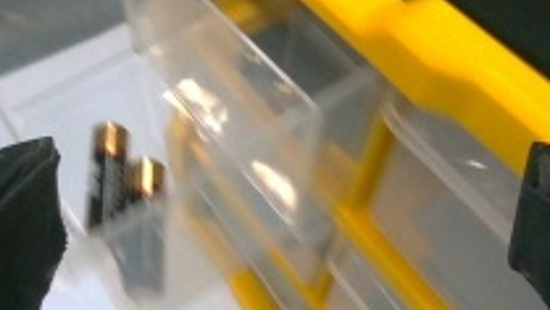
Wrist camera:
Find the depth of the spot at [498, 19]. Roughly 13.5 cm from the viewpoint.
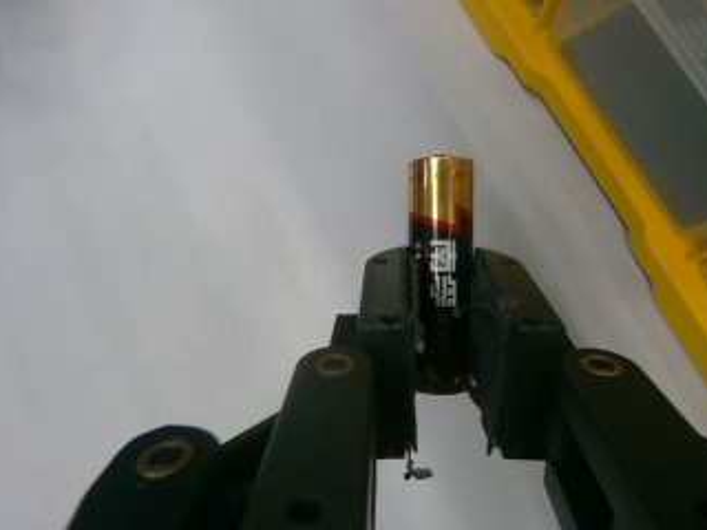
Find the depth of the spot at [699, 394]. Roughly 20.2 cm from the viewpoint.
